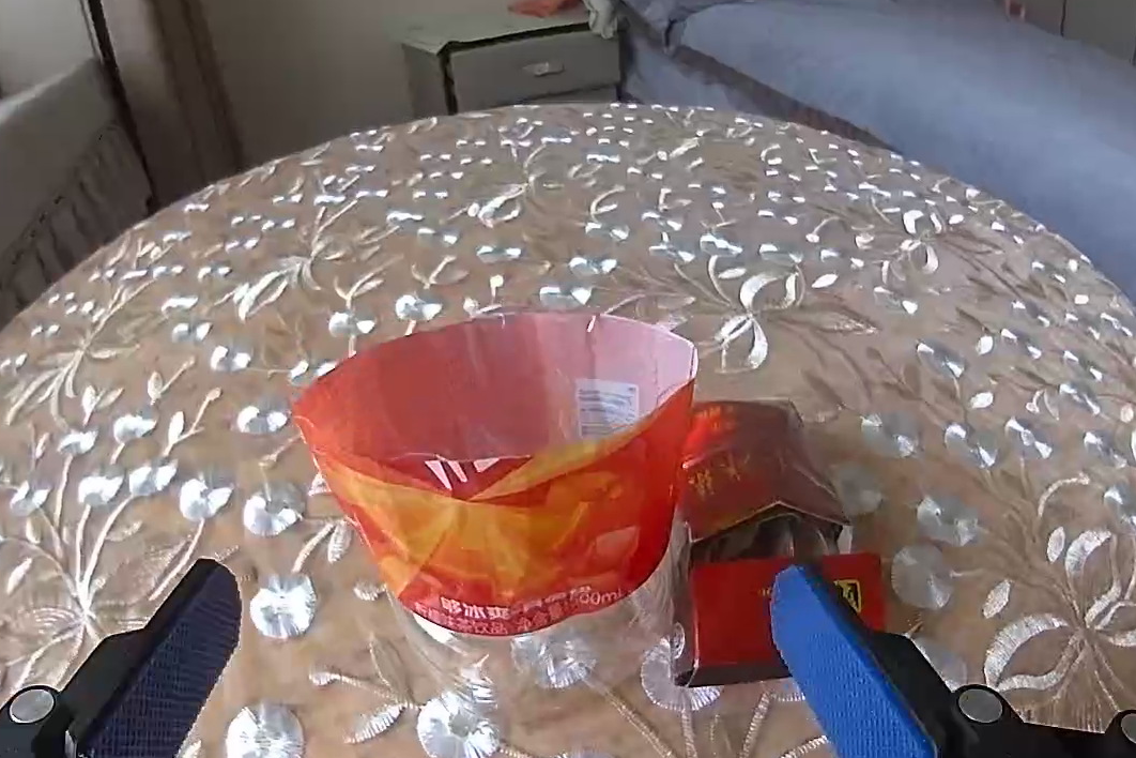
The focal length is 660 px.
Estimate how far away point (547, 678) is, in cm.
16.9
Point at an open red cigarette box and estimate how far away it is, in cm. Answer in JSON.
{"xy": [766, 531], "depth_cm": 15.5}
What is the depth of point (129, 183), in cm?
107.3
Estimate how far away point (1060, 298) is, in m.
0.27
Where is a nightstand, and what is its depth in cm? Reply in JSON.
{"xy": [515, 65], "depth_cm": 142.0}
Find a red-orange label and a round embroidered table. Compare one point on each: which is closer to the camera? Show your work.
Red-orange label: at (499, 488), depth ≈ 10.4 cm
Round embroidered table: at (980, 338), depth ≈ 25.3 cm
Depths: 10.4 < 25.3
Closer: red-orange label
